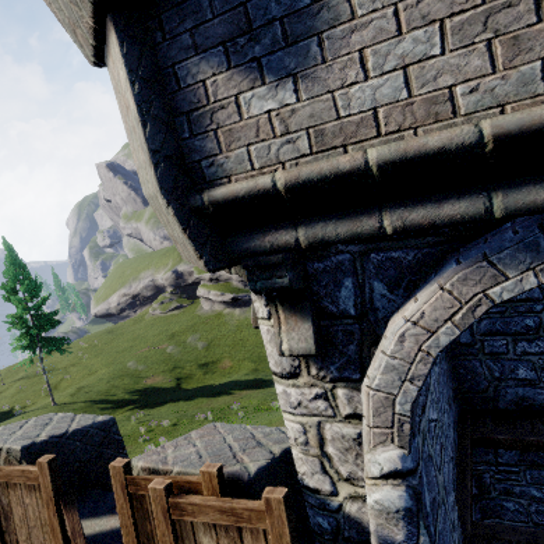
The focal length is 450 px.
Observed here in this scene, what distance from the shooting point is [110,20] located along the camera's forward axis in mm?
2606

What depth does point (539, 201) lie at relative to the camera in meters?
2.31

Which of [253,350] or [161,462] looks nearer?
[161,462]

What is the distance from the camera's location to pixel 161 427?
30.7m

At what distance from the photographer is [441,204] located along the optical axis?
249 centimetres

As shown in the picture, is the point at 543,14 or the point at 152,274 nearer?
the point at 543,14

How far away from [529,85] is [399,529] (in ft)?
9.75

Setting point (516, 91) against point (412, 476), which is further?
point (412, 476)

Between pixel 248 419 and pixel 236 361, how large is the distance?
18591mm

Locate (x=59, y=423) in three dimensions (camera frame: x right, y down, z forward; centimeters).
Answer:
(-298, 210, 601)

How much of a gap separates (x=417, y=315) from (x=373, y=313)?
432mm

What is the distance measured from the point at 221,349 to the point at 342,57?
47.7 metres

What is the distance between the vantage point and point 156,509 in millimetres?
3641

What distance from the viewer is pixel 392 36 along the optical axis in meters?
2.24

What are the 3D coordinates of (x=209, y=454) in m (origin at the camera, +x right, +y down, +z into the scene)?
(-0.62, 1.74, 4.32)

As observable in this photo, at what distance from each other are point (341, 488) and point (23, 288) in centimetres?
3835

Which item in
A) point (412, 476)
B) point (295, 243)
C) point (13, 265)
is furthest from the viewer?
point (13, 265)

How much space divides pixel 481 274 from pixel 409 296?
534mm

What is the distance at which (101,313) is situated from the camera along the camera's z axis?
7147cm

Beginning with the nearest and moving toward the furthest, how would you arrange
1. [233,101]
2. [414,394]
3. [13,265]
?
1. [233,101]
2. [414,394]
3. [13,265]

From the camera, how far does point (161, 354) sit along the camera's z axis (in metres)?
48.4

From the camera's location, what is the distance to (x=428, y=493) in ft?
11.5

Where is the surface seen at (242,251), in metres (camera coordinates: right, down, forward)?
(-0.22, -0.14, 3.02)
